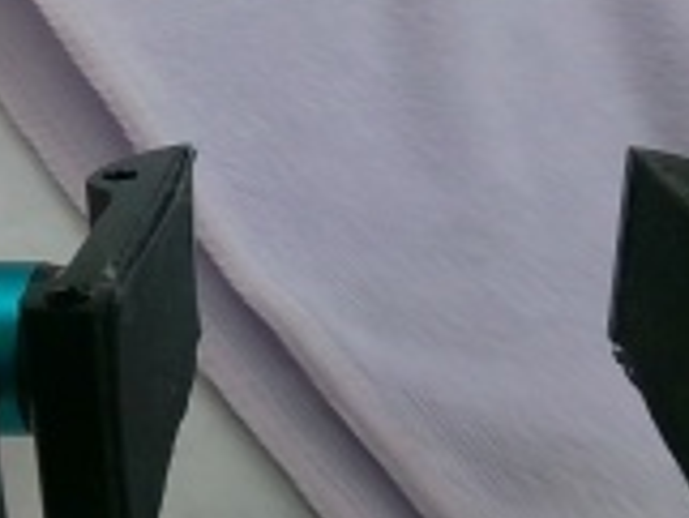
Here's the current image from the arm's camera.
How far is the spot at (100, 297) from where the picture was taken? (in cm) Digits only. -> 7.2
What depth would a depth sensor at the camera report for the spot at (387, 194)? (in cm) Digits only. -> 17.9
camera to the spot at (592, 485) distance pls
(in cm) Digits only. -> 15.3
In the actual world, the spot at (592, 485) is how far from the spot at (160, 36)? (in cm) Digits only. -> 11.6
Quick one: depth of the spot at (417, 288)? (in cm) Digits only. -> 16.8
